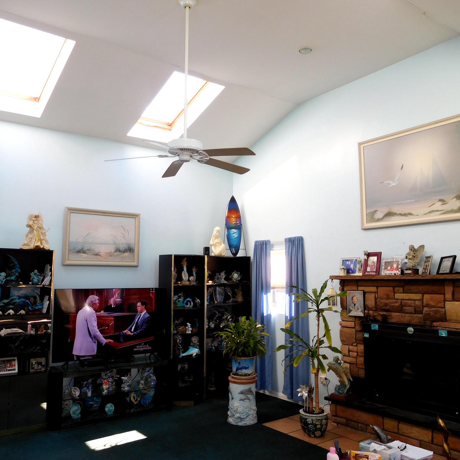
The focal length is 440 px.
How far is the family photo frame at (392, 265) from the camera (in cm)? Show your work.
Endpoints: (381, 266), (400, 266)
True size ≈ 20.2 cm
Apparent size = 400 − 381 = 19 px
Distance from the camera = focal length × true size ÷ apparent size = 440 × 20.2 ÷ 19 = 467.8 cm
